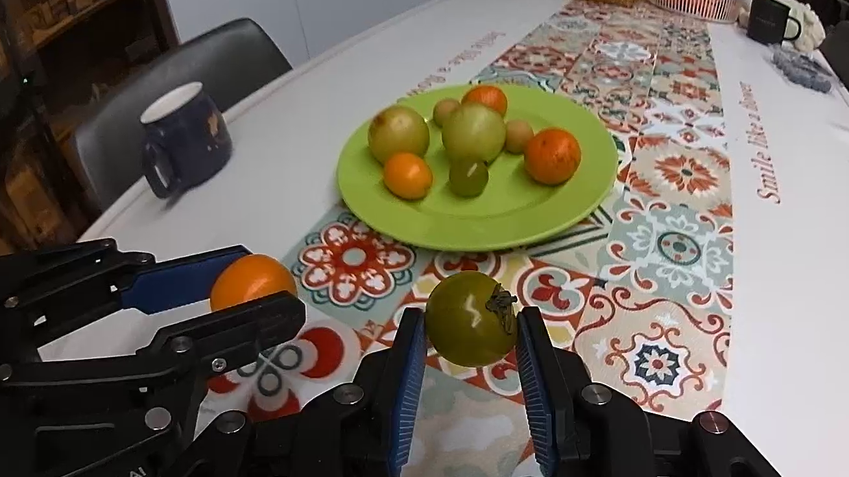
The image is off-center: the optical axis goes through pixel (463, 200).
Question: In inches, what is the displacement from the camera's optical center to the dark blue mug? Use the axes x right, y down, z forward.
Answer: -10.9, -2.4, 12.3

